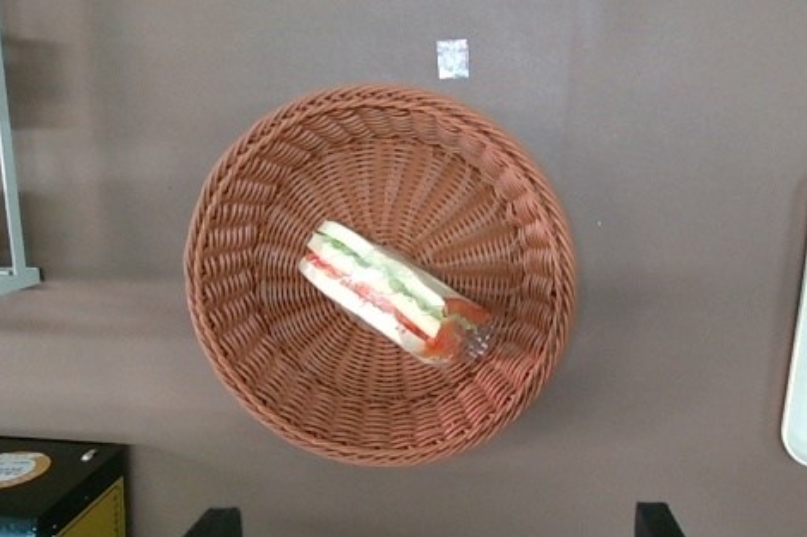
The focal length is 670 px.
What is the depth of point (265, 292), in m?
0.548
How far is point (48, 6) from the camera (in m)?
0.523
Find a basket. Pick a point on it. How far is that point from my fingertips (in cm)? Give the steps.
Where the fingertips would meet: pixel (434, 483), depth ≈ 16.3 cm
Basket: pixel (254, 364), depth ≈ 53.5 cm
Ahead = object depth - fingertip depth = 53.5 - 16.3 = 37.2 cm
Right of the fingertips ≈ -17.2 cm
Down from the fingertips ≈ 2.3 cm
Total distance = √(ahead² + right² + down²) = √(37.2² + (-17.2)² + 2.3²) = 41.0 cm
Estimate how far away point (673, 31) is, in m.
0.526
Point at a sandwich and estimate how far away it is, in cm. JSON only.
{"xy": [395, 294], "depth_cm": 46.7}
